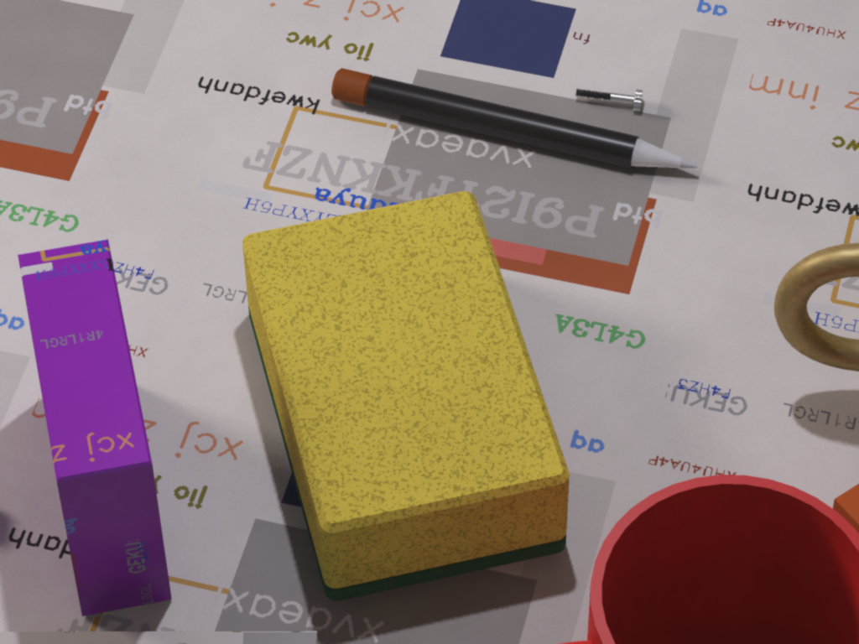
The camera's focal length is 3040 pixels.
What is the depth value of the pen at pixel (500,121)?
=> Around 1003 millimeters
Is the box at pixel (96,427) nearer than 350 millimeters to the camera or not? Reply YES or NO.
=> NO
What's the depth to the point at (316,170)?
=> Around 1003 millimeters
